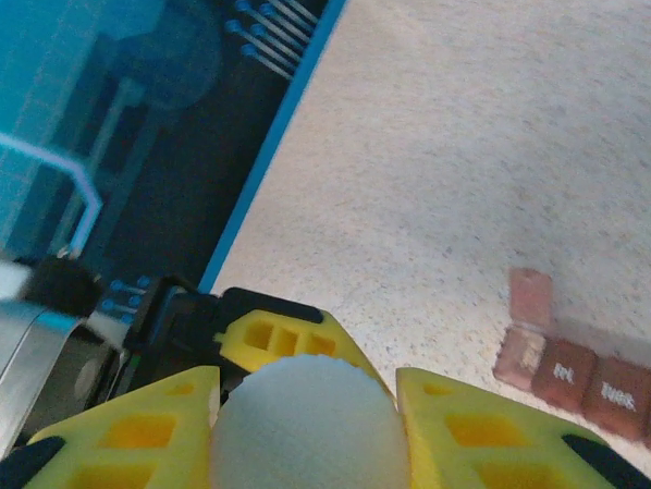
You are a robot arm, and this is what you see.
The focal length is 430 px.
To grasp the containers at pixel (580, 375), the jaws have to slide right.
The along-axis distance from the fingertips to the containers at pixel (580, 375) works out to 0.12 m.
Distance from the claw tips to the ribbed white cap at pixel (308, 425) is estimated at 0.02 m.
